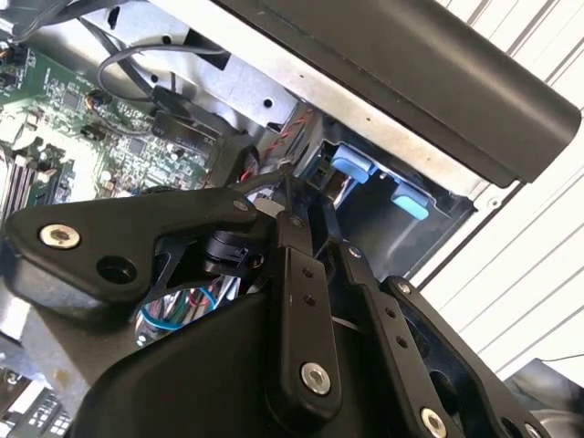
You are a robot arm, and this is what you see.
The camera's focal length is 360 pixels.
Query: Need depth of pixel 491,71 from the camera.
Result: That's 0.122 m.
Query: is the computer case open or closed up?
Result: It's open, with the insides exposed.
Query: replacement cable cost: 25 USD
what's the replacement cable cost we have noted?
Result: The replacement cable cost is 25 USD.
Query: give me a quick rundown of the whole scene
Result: A black gripper with jointed fingers reaches into what looks like a computer chassis. A green circuit board and cables are on the left, and blue plastic tabs sit in a dark bay near the middle. A white slatted surface shows on the right.
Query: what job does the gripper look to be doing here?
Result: It looks to be working inside a desktop computer, reaching in near the wiring and drive bay area.
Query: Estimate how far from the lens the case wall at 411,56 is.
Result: Its depth is about 0.118 m.
